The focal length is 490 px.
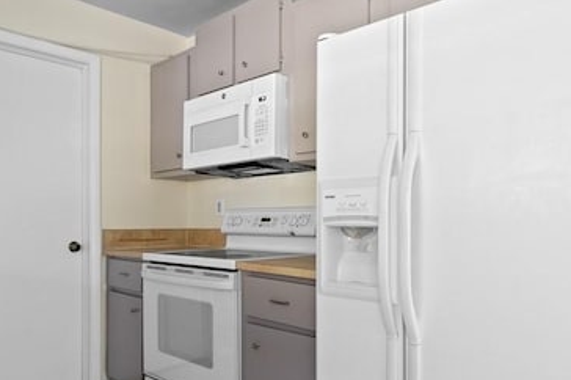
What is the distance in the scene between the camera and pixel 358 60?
155 centimetres

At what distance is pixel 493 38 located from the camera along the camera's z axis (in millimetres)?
1276

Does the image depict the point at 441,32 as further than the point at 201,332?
No

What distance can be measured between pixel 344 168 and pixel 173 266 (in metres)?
1.27

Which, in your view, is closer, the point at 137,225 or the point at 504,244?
the point at 504,244

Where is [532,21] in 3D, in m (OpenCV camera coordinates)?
(0.60, -0.40, 1.21)

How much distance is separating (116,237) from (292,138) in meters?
1.46

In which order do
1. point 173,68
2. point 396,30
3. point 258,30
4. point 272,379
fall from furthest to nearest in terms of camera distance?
point 173,68
point 258,30
point 272,379
point 396,30

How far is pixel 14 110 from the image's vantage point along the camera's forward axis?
2.83 m

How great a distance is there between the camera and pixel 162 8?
125 inches

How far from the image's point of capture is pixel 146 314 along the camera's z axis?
2.62 metres

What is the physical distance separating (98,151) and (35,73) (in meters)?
0.56

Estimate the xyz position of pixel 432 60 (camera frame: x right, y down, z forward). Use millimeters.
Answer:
(406, -353, 1382)

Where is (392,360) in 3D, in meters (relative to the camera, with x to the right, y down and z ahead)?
(0.31, 0.50, 1.38)

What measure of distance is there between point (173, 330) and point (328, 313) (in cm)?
119

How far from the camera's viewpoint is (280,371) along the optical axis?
1.92m

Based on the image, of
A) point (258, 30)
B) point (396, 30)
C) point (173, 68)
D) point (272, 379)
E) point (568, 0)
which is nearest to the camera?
point (568, 0)

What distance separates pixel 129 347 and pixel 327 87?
2.05 meters

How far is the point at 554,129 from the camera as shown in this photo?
45.6 inches

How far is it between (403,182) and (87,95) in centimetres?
243

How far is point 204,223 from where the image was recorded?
343 centimetres

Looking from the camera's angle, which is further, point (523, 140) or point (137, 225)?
point (137, 225)

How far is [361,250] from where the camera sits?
1602 millimetres
